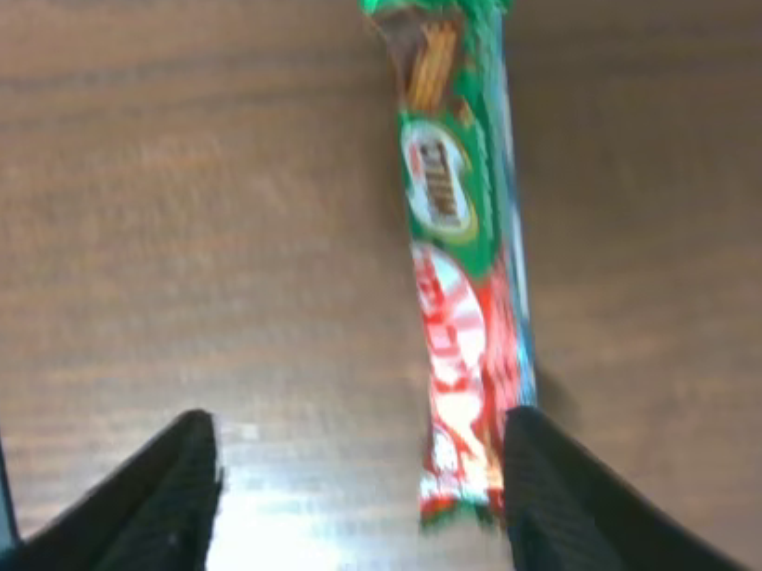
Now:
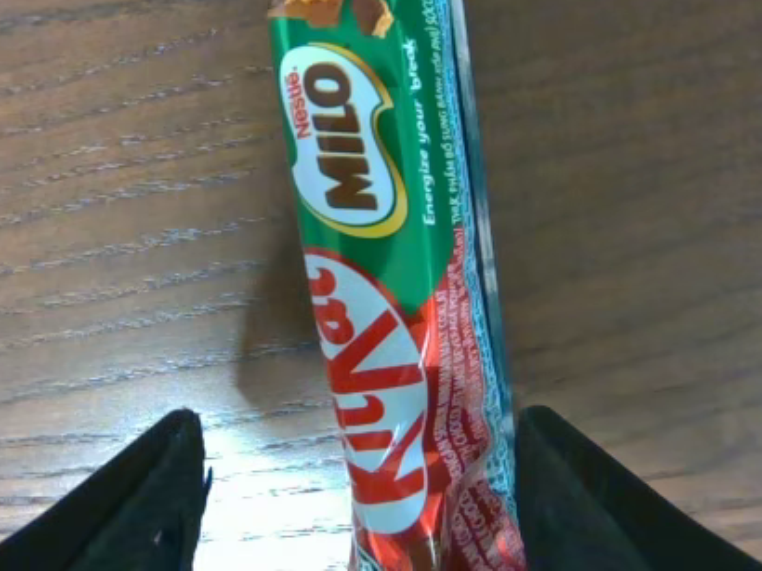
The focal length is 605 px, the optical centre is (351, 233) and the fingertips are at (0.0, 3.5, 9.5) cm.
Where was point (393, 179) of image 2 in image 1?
[469, 209]
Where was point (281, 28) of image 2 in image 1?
[405, 119]
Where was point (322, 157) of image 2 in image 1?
[428, 191]
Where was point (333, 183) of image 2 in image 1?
[434, 208]
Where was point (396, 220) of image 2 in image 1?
[471, 233]
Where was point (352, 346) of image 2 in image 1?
[441, 306]
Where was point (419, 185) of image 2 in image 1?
[484, 214]
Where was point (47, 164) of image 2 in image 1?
[233, 192]
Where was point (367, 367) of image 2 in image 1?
[449, 317]
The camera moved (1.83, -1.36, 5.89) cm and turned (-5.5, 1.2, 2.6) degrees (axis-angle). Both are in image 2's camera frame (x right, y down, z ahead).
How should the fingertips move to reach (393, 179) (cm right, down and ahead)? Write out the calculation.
Match in image 1: (469, 209)
Lens distortion: small
Corrected for the turn = (469, 209) rotated by (5.5, -1.2, -2.6) degrees = (454, 146)
Disparity in x = 454 − 393 = 61 px
Pixels from centre = 454 − 351 = 103 px
Depth = (focal length × move right − pixels from centre × move ahead) / disparity = (605 × 1.83 − 103 × 5.89) / 61 = (1107.15 − 606.67) / 61 = 500.48 / 61 = 8.2 cm
Right of the camera = (x − centre x) × depth / focal length = (393 − 351) × 8.2 / 605 = 0.6 cm
Down from the camera = (y − centre y) × depth / focal length = (179 − 233) × 8.2 / 605 = -0.7 cm
Offset = (right, down, depth) − fingertips = (0.6, -0.7, 8.2) − (0.0, 3.5, 9.5) = (0.6, -4.2, -1.3) cm
Between the fingers? no
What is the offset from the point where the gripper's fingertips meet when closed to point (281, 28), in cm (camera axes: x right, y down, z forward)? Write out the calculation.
Match in image 1: (405, 119)
Lens distortion: small
Corrected for the turn = (405, 119) rotated by (5.5, -1.2, -2.6) degrees = (387, 56)
Disparity in x = 387 − 281 = 106 px
Pixels from centre = 387 − 351 = 36 px
Depth = (focal length × move right − pixels from centre × move ahead) / disparity = (605 × 1.83 − 36 × 5.89) / 106 = (1107.15 − 212.04) / 106 = 895.11 / 106 = 8.4 cm
Right of the camera = (x − centre x) × depth / focal length = (281 − 351) × 8.4 / 605 = -1.0 cm
Down from the camera = (y − centre y) × depth / focal length = (28 − 233) × 8.4 / 605 = -2.8 cm
Offset = (right, down, depth) − fingertips = (-1.0, -2.8, 8.4) − (0.0, 3.5, 9.5) = (-1.0, -6.3, -1.1) cm
Between the fingers? no
